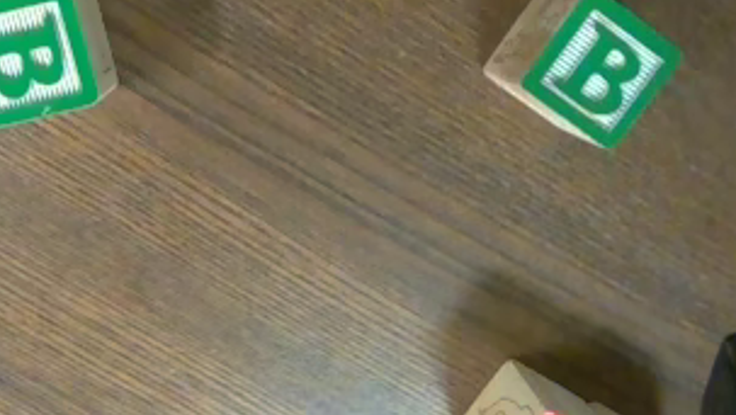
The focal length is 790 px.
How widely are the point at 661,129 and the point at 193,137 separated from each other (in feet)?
0.440

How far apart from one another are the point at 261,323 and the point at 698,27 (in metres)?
0.151

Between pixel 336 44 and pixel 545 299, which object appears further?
pixel 545 299

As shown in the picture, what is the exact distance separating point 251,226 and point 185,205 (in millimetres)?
20

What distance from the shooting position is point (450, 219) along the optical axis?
235 mm

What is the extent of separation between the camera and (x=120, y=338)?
22.9 centimetres

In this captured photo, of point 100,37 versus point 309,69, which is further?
point 309,69

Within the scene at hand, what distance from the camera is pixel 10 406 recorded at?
23.0cm

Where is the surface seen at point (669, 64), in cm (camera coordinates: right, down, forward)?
(7.3, -3.6, 20.1)

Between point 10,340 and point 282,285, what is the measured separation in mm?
81

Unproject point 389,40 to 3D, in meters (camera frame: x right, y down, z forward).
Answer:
(0.006, -0.047, 0.218)

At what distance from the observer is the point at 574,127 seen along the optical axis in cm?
20.1

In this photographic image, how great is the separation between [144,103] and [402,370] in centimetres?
11.0

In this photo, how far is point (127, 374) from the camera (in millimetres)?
233

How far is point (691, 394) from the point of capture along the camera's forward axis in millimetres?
262

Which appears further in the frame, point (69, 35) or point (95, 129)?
point (95, 129)

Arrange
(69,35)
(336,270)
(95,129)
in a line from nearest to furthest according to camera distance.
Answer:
1. (69,35)
2. (95,129)
3. (336,270)

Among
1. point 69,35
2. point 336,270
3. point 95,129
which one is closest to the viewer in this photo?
point 69,35

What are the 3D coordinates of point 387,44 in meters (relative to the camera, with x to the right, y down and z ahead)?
(0.005, -0.045, 0.218)

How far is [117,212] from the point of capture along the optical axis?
21.9 cm

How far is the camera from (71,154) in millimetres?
213

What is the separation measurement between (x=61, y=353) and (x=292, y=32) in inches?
4.54

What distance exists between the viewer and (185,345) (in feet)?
0.764
